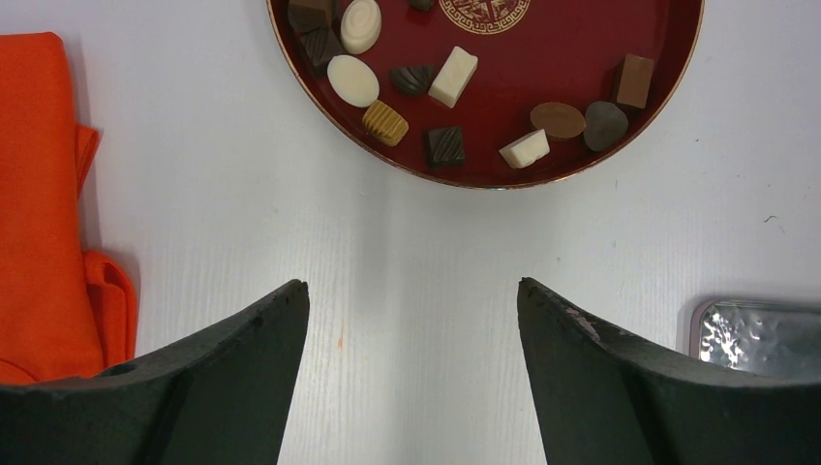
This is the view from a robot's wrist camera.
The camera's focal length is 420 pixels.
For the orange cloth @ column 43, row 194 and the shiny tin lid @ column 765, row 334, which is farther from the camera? shiny tin lid
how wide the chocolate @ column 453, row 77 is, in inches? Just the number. 0.8
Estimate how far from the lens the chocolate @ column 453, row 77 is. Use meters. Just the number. 0.284
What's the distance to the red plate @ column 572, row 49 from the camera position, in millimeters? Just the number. 305
